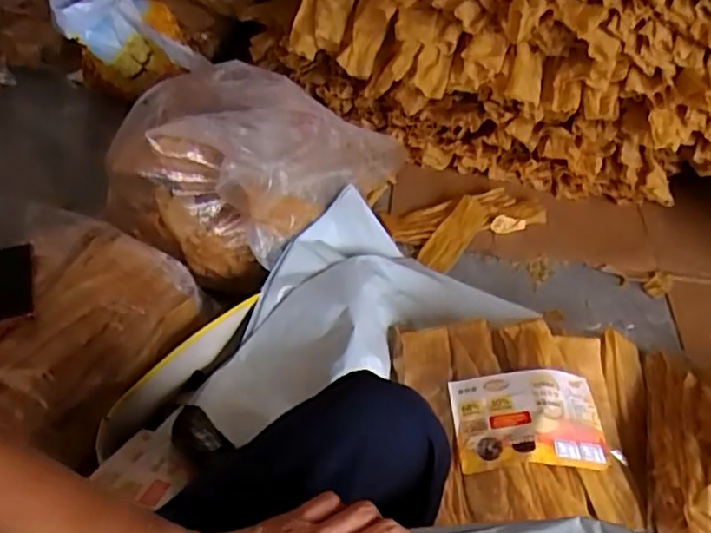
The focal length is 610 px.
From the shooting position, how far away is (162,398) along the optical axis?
86.6cm

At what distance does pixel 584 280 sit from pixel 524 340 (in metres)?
0.31

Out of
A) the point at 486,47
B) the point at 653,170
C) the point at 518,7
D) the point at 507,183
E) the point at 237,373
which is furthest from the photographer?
the point at 507,183

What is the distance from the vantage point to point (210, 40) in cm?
161.1

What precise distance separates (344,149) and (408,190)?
386mm

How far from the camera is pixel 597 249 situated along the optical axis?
1221 millimetres

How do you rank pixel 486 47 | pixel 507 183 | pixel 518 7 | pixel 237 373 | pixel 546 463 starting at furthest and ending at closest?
pixel 507 183, pixel 486 47, pixel 518 7, pixel 237 373, pixel 546 463

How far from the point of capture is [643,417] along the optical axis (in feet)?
2.97

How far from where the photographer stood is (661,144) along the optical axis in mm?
1078

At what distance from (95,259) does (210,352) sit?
0.21m

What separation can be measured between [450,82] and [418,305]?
1.369 feet

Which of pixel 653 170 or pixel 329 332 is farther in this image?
pixel 653 170

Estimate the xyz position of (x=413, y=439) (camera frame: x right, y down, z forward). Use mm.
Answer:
(42, 125, 441)

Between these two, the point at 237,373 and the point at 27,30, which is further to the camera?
the point at 27,30

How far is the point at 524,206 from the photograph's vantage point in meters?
1.26

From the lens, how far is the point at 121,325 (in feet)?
2.62

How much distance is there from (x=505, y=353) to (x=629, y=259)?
47.6 centimetres

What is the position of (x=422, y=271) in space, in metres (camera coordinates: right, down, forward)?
(0.122, 0.009, 1.111)

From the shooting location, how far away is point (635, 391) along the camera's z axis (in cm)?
92.6

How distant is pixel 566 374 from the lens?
0.85m

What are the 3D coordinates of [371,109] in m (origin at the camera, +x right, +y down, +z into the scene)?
(0.035, -0.351, 1.368)

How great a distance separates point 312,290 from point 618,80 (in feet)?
2.10
